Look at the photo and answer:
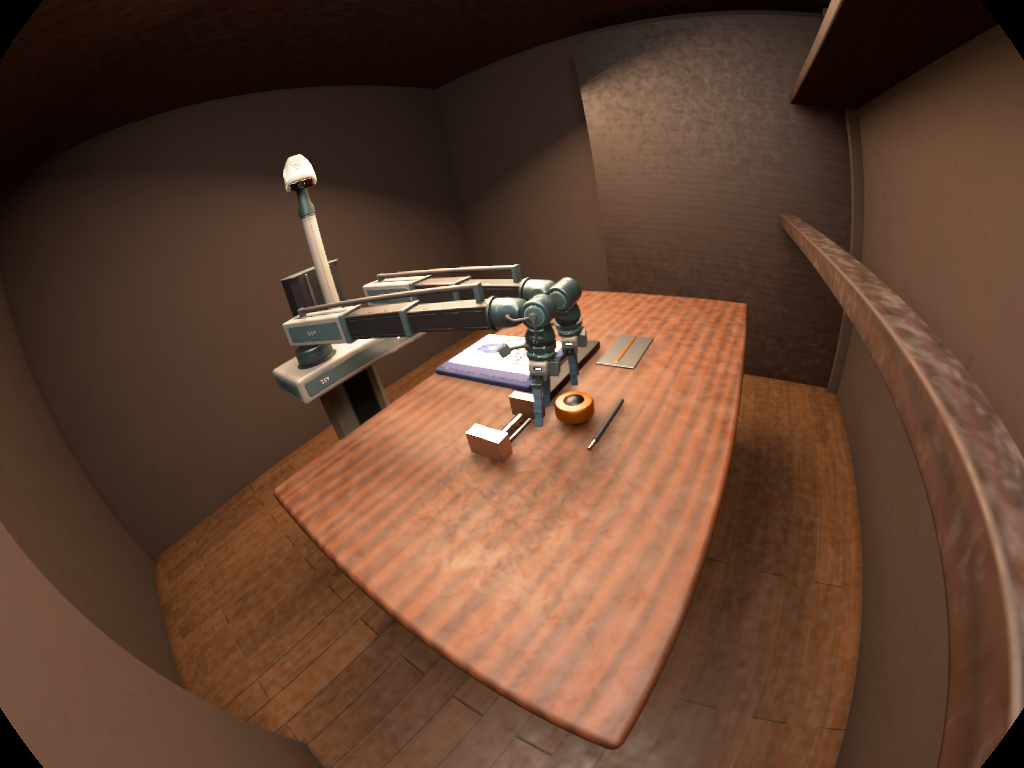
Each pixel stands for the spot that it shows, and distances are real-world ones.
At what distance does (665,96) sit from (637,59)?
31.3cm

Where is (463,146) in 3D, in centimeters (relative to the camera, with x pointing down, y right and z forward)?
(-223.9, -45.7, 292.1)

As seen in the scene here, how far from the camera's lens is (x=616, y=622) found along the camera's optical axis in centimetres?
44.2

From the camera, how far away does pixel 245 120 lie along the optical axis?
152.1cm

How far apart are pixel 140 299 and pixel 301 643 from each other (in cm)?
205.7

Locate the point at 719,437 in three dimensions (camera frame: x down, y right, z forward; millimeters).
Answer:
(122, 474, 737)

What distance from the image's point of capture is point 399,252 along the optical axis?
2.87 metres

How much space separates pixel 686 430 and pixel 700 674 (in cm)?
83.9

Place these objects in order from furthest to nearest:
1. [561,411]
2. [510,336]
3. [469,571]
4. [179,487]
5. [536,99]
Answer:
[536,99], [179,487], [510,336], [561,411], [469,571]

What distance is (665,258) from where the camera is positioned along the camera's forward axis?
85.77 inches

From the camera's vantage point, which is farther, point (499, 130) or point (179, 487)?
point (499, 130)

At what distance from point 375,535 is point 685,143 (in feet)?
8.01

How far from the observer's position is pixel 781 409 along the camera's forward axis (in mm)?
1803

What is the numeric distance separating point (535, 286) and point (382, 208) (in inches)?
96.17

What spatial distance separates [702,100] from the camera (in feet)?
4.87

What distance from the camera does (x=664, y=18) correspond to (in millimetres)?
1447

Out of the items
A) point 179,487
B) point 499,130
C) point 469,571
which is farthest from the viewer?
point 499,130

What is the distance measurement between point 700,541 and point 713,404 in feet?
1.42

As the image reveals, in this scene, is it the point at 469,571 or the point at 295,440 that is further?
the point at 295,440

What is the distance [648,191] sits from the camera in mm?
2007

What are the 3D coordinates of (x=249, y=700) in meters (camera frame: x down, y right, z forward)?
(1.262, -1.046, 0.781)

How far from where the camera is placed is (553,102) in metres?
2.27

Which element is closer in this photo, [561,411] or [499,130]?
[561,411]
